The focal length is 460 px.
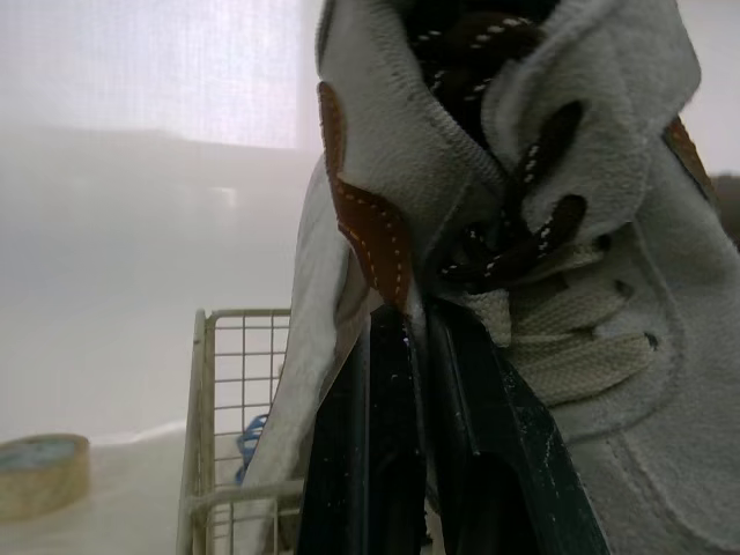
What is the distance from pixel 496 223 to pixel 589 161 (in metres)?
0.02

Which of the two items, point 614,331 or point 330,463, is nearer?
point 330,463

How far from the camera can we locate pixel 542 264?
8.1 centimetres

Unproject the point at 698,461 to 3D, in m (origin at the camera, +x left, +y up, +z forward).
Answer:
(-0.058, -0.033, 0.079)

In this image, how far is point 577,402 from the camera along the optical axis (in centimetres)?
8.6

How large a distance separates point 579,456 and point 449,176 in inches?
2.26

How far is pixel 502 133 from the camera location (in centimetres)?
7.0

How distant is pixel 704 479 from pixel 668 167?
0.180 ft

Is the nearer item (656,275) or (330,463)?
(330,463)

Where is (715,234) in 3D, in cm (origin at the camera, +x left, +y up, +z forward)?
(-6.0, 0.7, 7.8)

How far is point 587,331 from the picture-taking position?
8.9 centimetres

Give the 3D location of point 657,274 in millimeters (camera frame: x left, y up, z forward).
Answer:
(-54, 0, 86)

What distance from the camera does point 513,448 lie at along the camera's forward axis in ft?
0.20

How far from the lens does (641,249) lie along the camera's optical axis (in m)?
0.08

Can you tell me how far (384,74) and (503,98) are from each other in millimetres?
18

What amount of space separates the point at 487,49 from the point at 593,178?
25 millimetres

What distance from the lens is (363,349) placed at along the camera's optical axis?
0.07 meters

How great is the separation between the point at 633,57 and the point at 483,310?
0.04 meters

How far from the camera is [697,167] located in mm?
78

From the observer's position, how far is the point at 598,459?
0.08 metres
